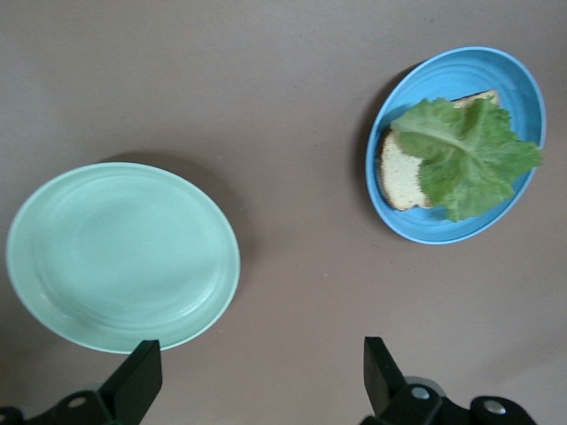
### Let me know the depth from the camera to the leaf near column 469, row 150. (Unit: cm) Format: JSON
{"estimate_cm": 32.6}

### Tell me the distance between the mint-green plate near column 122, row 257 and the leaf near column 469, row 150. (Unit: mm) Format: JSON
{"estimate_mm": 351}

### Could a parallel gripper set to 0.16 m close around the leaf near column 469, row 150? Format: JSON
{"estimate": true}

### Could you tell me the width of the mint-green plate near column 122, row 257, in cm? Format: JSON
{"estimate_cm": 19.9}

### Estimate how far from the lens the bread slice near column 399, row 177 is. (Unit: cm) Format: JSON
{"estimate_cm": 34.7}

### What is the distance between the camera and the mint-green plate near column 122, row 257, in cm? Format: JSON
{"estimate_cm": 33.4}

